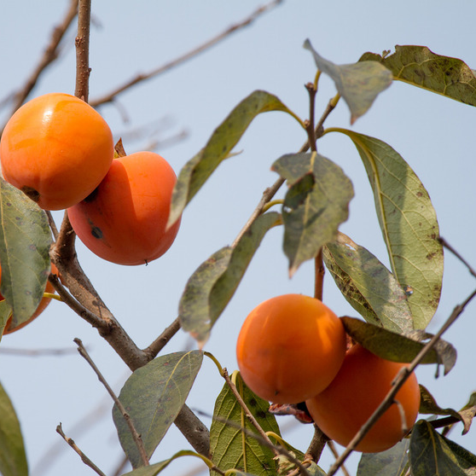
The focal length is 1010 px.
The estimated depth of the persimmon at 55,150 from the camera is 653 mm.
The image puts the leaf at 405,225 at a depth of 629 mm.
Looking through the camera, point 142,235 is about 709 mm away.
The image puts point 275,328 at a depth of 560 mm.
